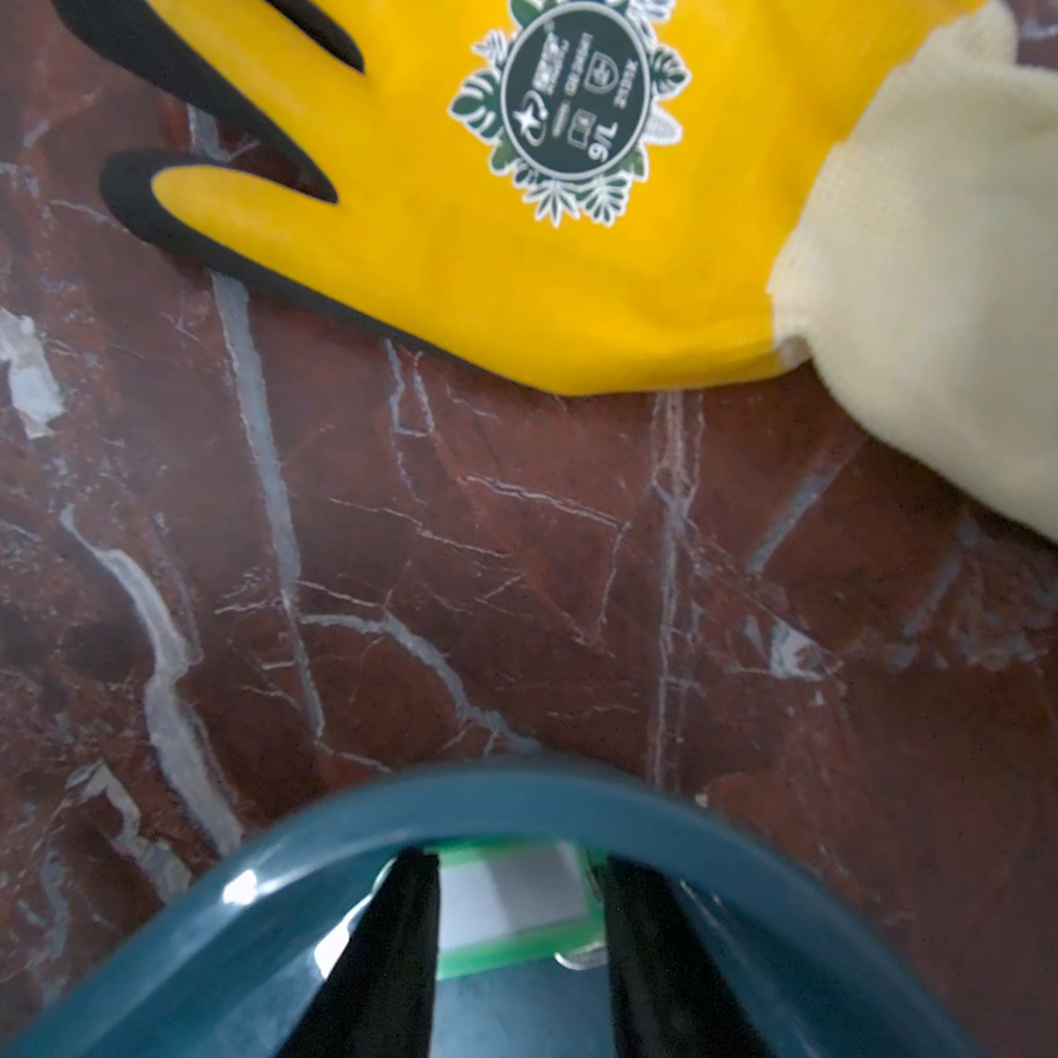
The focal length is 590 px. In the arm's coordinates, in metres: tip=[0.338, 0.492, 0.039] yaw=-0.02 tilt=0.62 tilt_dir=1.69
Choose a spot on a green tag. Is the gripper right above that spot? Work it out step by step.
Green tag: at (516, 902)
Going straight down, the gripper lands at: (535, 822)
Offset right in the picture ≈ -0.004 m
Offset up in the picture ≈ -0.012 m
Picture right, in the arm's axes = (cos(yaw), sin(yaw)) = (cos(-0.02), sin(-0.02)) = (1.000, -0.020)
Picture up, in the arm's axes = (-sin(yaw), cos(yaw)) = (0.020, 1.000)
Move = offset right * picture right + offset up * picture up = -0.004 * (1.000, -0.020) + (-0.012) * (0.020, 1.000) = (-0.004, -0.012) m
New position = tip + move = (0.338, 0.492) + (-0.004, -0.012) = (0.334, 0.480) m
Distance to move = sqrt((-0.004)^2 + (-0.012)^2) = 0.013 m
Lined up (within 0.02 m)? 0.013 < 0.02, so yes
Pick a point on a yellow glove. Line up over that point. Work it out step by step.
Yellow glove: at (516, 212)
Going straight down, the gripper lands at: (535, 822)
Offset right in the picture ≈ -0.002 m
Offset up in the picture ≈ 0.109 m
Picture right, in the arm's axes = (cos(yaw), sin(yaw)) = (cos(-0.02), sin(-0.02)) = (1.000, -0.020)
Picture up, in the arm's axes = (-sin(yaw), cos(yaw)) = (0.020, 1.000)
Move = offset right * picture right + offset up * picture up = -0.002 * (1.000, -0.020) + 0.109 * (0.020, 1.000) = (0.000, 0.109) m
New position = tip + move = (0.338, 0.492) + (0.000, 0.109) = (0.338, 0.601) m
Distance to move = sqrt(0.000^2 + 0.109^2) = 0.109 m
Lined up before moving (within 0.02 m)? 0.109 >= 0.02, so no
